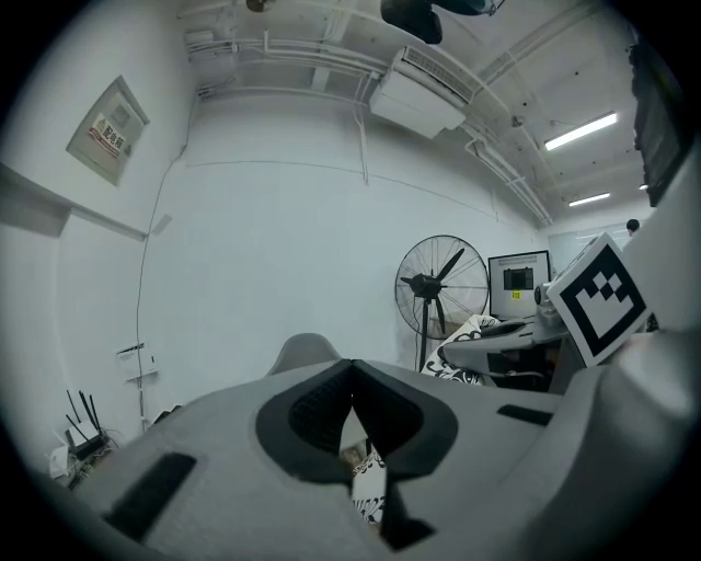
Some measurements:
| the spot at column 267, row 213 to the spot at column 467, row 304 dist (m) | 1.68 |
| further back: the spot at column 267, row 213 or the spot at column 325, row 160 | spot at column 325, row 160 |
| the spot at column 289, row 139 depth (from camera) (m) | 1.30 |
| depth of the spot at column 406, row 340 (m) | 1.59 |
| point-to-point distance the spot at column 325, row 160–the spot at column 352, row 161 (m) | 0.28 |
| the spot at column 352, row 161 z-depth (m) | 1.51 |
